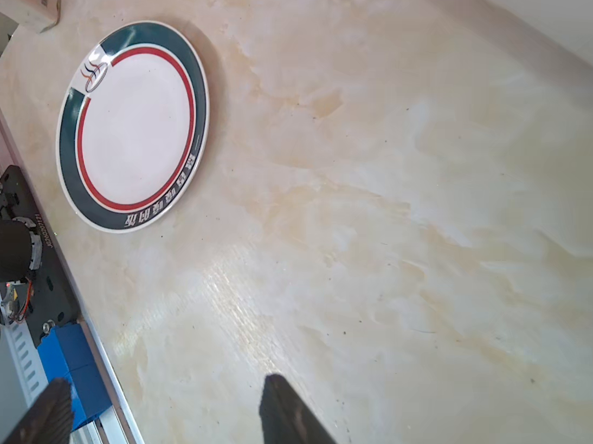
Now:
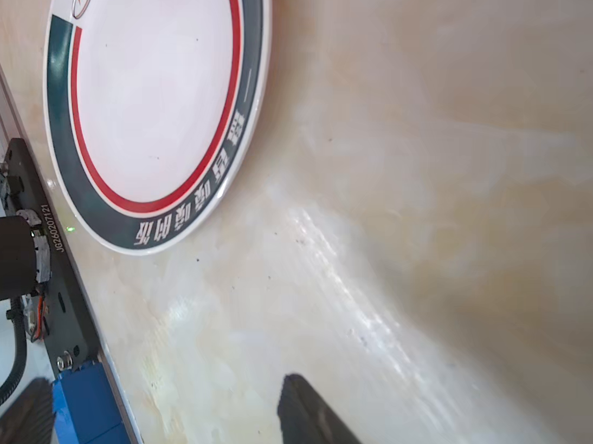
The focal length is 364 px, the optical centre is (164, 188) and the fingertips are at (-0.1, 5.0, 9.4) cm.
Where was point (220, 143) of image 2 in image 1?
[181, 169]
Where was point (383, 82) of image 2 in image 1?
[253, 147]
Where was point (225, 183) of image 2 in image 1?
[183, 187]
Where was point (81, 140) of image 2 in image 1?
[83, 166]
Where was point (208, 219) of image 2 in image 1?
[170, 210]
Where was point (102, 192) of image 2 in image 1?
[96, 198]
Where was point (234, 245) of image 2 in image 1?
[184, 225]
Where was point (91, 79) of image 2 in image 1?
[95, 129]
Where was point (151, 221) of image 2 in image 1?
[134, 214]
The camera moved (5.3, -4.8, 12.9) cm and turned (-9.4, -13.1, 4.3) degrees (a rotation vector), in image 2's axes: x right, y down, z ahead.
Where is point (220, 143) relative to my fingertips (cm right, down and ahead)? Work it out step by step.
Same point in image 1: (181, 169)
Lens distortion: small
Corrected for the turn = (181, 169) rotated by (9.4, 13.1, -4.3) degrees = (264, 101)
Disparity in x = 264 - 220 = 44 px
Pixels from centre = 264 - 164 = 100 px
Depth = (focal length * move right - pixels from centre * move ahead) / disparity = (364 * 5.3 - 100 * 12.9) / 44 = (1929.2 - 1290) / 44 = 639.2 / 44 = 14.5 cm
Right of the camera = (x - centre x) * depth / focal length = (220 - 164) * 14.5 / 364 = 2.2 cm
Down from the camera = (y - centre y) * depth / focal length = (143 - 188) * 14.5 / 364 = -1.8 cm
Offset = (right, down, depth) - fingertips = (2.2, -1.8, 14.5) - (-0.1, 5.0, 9.4) = (2.3, -6.8, 5.1) cm
Between the fingers? no
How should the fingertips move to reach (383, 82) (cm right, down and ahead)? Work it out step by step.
Same point in image 1: (253, 147)
Lens distortion: small
Corrected for the turn = (253, 147) rotated by (9.4, 13.1, -4.3) degrees = (347, 67)
Disparity in x = 347 - 383 = -36 px
Pixels from centre = 347 - 164 = 183 px
Depth = (focal length * move right - pixels from centre * move ahead) / disparity = (364 * 5.3 - 183 * 12.9) / (-36) = (1929.2 - 2360.7) / (-36) = -431.5 / (-36) = 12.0 cm
Right of the camera ~ 7.2 cm
Down from the camera ~ -3.3 cm
Offset = (right, down, depth) - fingertips = (7.2, -3.3, 12.0) - (-0.1, 5.0, 9.4) = (7.3, -8.3, 2.6) cm
Between the fingers? no
